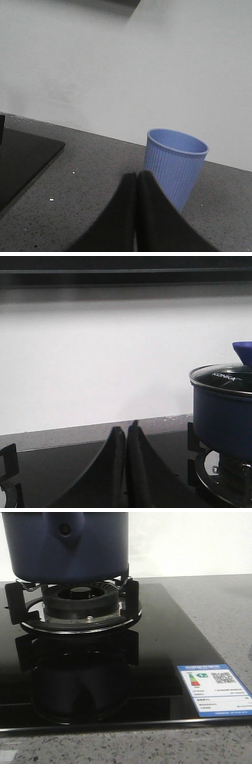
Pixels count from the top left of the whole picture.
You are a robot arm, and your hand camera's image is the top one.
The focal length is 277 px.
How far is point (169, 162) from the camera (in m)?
0.34
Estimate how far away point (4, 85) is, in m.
0.61
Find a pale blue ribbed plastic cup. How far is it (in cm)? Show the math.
Location: (176, 167)
Opposite edges: (144, 156), (197, 178)
Apparent size = sqrt((197 - 144)^2 + (178 - 156)^2) = 57 px
Physical size: about 7.3 cm
Distance = focal length * physical size / apparent size = 277 * 7.3 / 57 = 35.5 cm
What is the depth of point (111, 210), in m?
0.08
